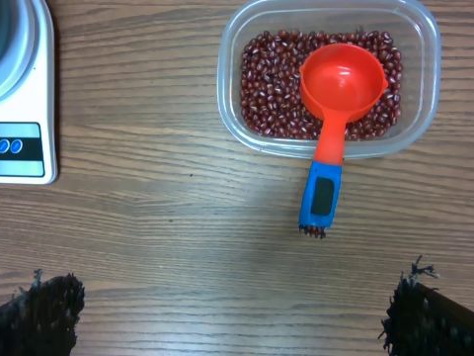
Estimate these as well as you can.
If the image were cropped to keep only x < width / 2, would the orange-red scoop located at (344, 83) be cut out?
yes

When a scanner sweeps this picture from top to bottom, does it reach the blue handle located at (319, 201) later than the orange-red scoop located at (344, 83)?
yes

